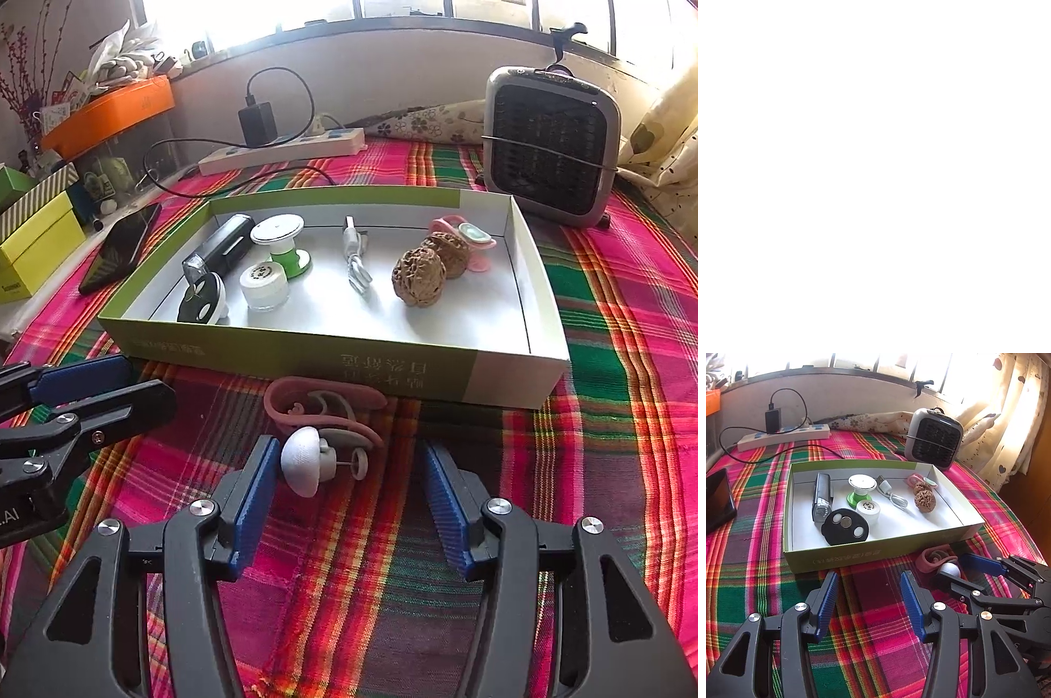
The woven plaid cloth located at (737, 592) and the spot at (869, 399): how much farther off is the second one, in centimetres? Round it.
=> 33 cm
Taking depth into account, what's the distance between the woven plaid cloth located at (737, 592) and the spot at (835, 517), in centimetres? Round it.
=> 13 cm
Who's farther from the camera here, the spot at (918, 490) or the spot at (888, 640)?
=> the spot at (918, 490)
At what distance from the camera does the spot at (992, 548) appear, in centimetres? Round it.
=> 22 cm
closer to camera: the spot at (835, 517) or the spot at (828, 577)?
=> the spot at (828, 577)
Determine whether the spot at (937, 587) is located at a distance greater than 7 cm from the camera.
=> yes
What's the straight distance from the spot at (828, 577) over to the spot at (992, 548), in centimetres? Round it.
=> 25 cm
